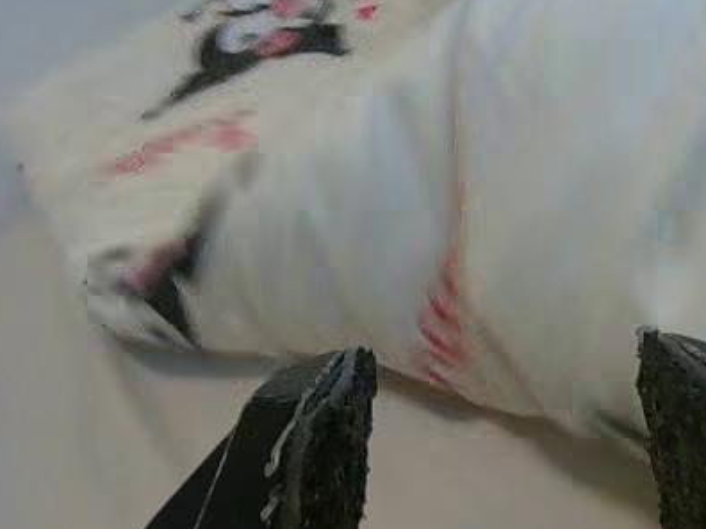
**Question:** Taking depth into account, what's the distance between point [503, 430] and point [66, 252], in inches?
**Answer:** 17.1

**Question:** Is point [88, 447] further back in the scene than point [503, 430]?
**Answer:** yes

**Question:** From the camera's point of view, is point [221, 485] or point [66, 252] farther away?
**Answer:** point [66, 252]

